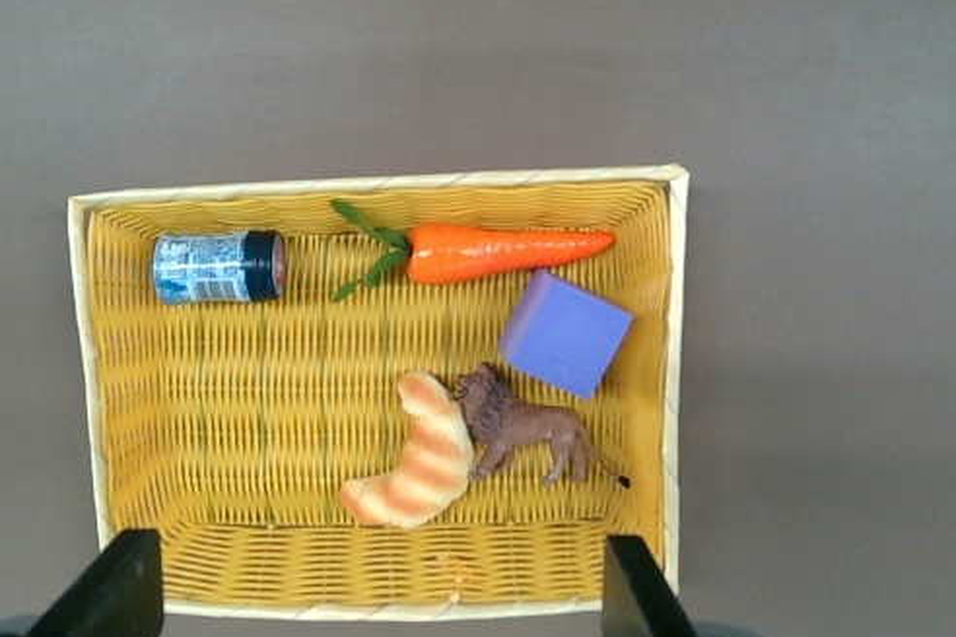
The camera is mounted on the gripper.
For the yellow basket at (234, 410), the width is 14.9 inches.
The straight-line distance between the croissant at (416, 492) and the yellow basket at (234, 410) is 5.7 inches.
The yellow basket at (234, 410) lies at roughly 21.5 inches from the camera.
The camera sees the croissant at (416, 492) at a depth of 20.4 inches.
